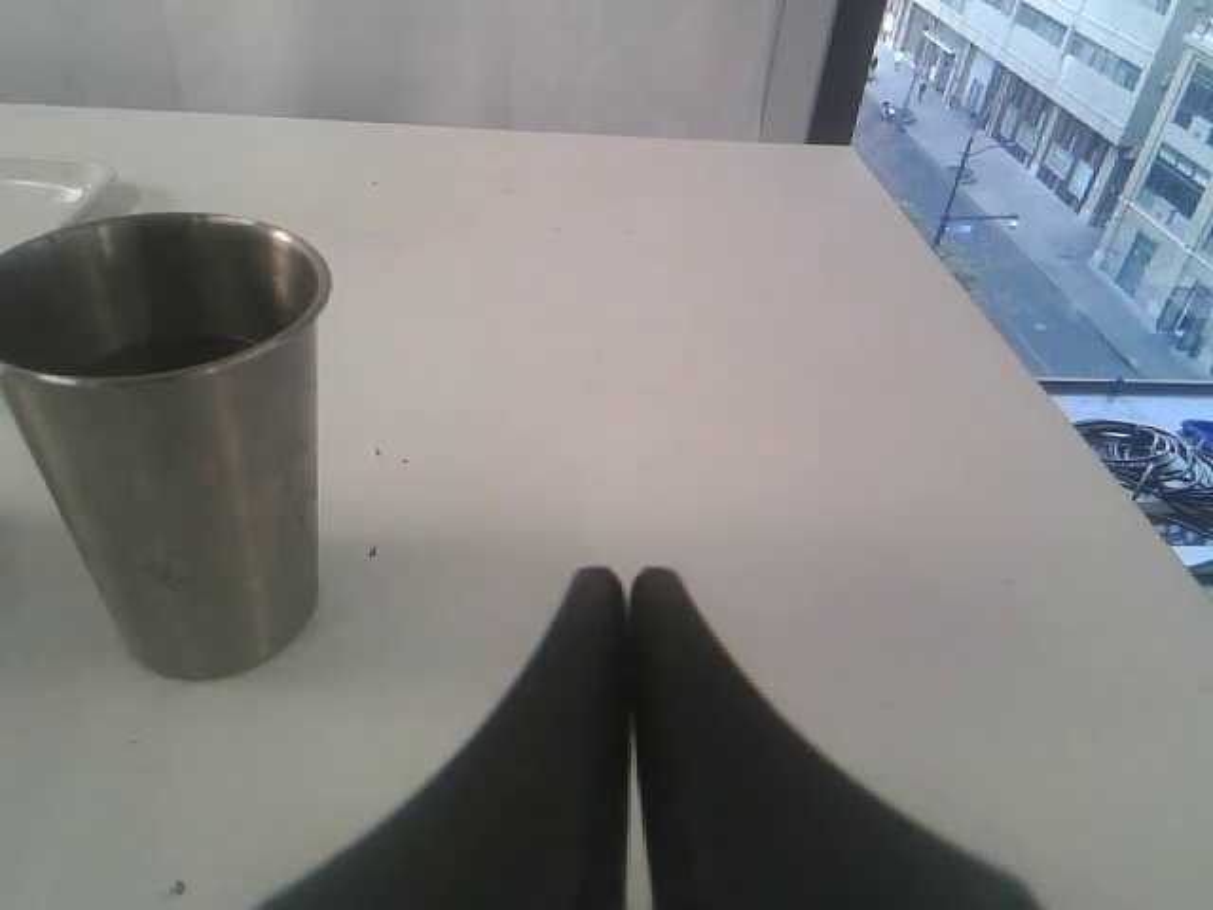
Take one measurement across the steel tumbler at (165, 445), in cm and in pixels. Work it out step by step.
Real size ≈ 14.5 cm
Endpoints: (165, 213), (165, 675)
Size in pixels = 675 - 213 = 462 px
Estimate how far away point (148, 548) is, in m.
0.263
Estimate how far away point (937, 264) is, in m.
0.590
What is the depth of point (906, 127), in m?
2.308
